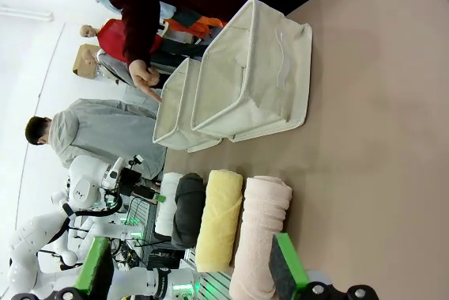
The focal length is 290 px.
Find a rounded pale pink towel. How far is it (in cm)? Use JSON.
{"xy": [267, 195], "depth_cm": 44.8}
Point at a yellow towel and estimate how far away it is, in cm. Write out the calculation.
Pixel: (220, 221)
Edges: (210, 272), (228, 171)
Size in the image = √((228 − 210)² + (272 − 171)²) = 103 px
True size ≈ 21.8 cm
Depth = focal length × true size / size in the image = 290 × 21.8 / 103 = 61.4 cm
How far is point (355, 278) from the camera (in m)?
0.318
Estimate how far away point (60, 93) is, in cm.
452.8
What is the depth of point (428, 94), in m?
0.257
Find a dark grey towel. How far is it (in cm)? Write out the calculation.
Pixel: (190, 196)
Edges: (185, 247), (192, 173)
Size in the image = √((192 − 185)² + (247 − 173)²) = 74 px
True size ≈ 20.8 cm
Depth = focal length × true size / size in the image = 290 × 20.8 / 74 = 81.5 cm
